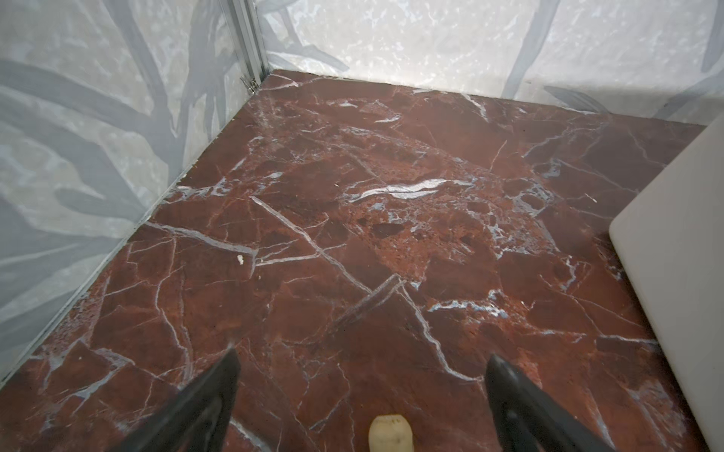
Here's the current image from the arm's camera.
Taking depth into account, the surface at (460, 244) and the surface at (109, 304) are 268 mm apart.
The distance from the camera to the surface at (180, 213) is 226 mm.
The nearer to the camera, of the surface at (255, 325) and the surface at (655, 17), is the surface at (255, 325).
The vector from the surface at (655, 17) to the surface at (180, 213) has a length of 542 mm.
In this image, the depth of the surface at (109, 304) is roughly 181 mm.
